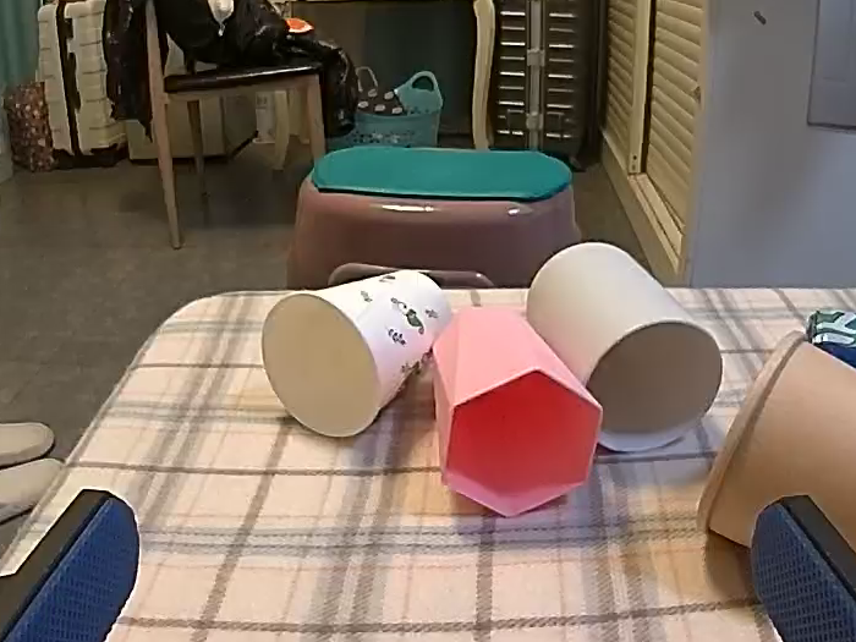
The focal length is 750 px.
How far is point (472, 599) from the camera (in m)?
0.262
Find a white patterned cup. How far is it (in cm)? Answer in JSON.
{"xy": [350, 346], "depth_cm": 33.1}
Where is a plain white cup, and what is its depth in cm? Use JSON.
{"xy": [625, 346], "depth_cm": 31.6}
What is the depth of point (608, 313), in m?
0.332
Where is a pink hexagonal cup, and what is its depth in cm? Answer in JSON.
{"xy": [514, 415], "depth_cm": 28.8}
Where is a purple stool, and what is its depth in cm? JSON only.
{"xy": [435, 206], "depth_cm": 80.4}
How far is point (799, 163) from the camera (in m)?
1.233
